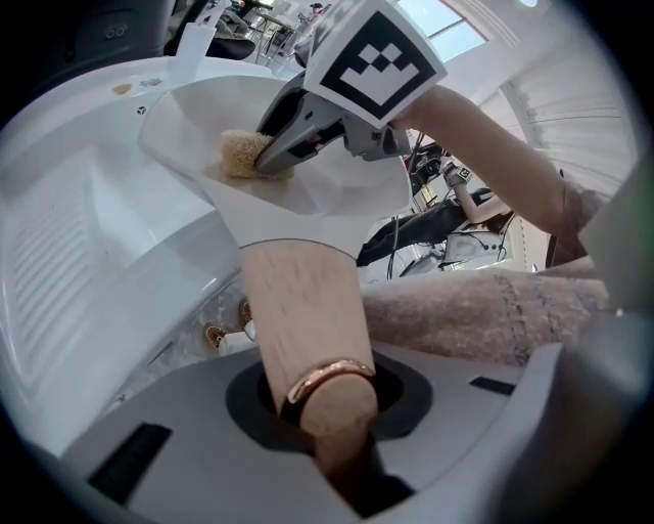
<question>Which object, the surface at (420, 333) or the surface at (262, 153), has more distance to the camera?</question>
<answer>the surface at (262, 153)</answer>
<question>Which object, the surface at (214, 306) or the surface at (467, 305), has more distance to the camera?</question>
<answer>the surface at (214, 306)</answer>
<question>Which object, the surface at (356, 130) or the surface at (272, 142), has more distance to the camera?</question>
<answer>the surface at (272, 142)</answer>
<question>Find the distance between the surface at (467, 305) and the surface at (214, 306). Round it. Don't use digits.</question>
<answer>ninety-six centimetres</answer>
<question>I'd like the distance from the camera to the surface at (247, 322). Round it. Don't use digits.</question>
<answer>seventy-three centimetres</answer>
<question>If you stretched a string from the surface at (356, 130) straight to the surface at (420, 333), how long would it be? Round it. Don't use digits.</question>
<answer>fourteen centimetres</answer>
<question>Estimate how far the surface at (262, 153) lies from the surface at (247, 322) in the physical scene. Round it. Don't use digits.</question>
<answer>eighty-two centimetres</answer>
